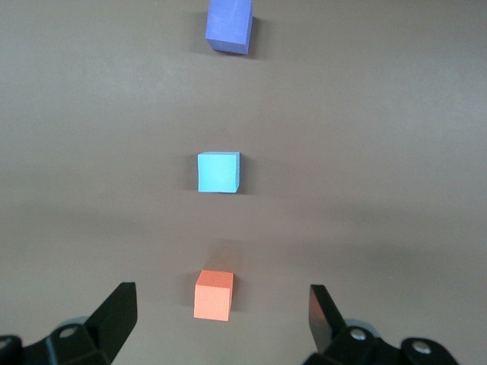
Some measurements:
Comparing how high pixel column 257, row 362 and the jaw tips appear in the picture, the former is lower.
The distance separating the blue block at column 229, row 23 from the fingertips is 15.4 inches.
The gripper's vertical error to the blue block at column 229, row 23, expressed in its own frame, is 10.3 inches up.
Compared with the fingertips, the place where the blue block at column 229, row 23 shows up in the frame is higher.
